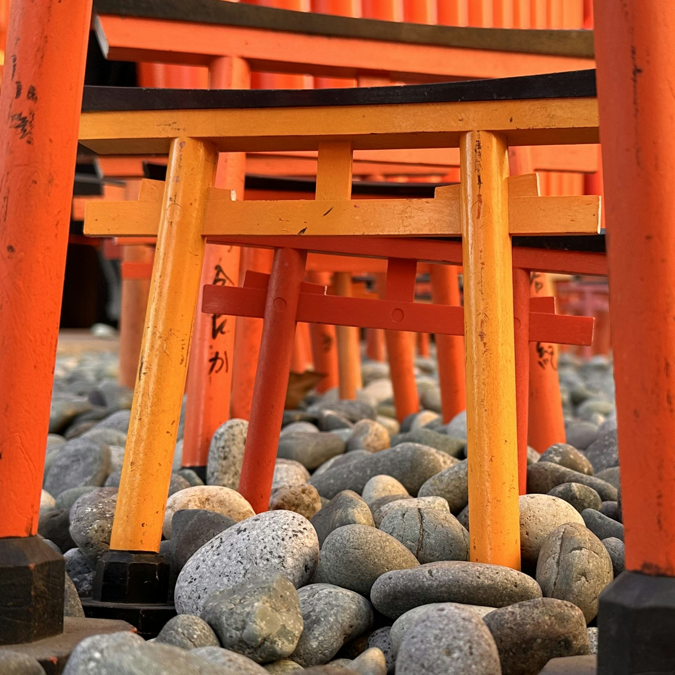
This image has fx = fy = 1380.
**Question:** Which is closer to the camera if you compare the black base block @ 131,614 and the orange wooden post @ 216,327?
**Answer:** black base block

**Question:** what is distance of the gray river stone @ 451,586 to the camera
Measure in mm. Leave out the unit.
**Answer:** 701

**Question:** Quick one: the spot at pixel 426,548 or the spot at pixel 10,255, which is farther out from the camera?
**Answer:** spot at pixel 426,548

**Question:** Guess how far the yellow painted post @ 490,350 is from the lens. Measure in mm. Leave out the unit.
**Answer:** 739

**Question:** the depth at the spot at pixel 206,330? Measure in mm. Leave out the unit.
**Answer:** 1072

**Question:** please estimate depth for the spot at pixel 407,464
Measure in mm. Leave out the unit.
**Answer:** 984

**Question:** Say how far the orange wooden post @ 216,327 is from the gray river stone @ 451,586. Measure in mm. Leave out the unit.
**Answer:** 423

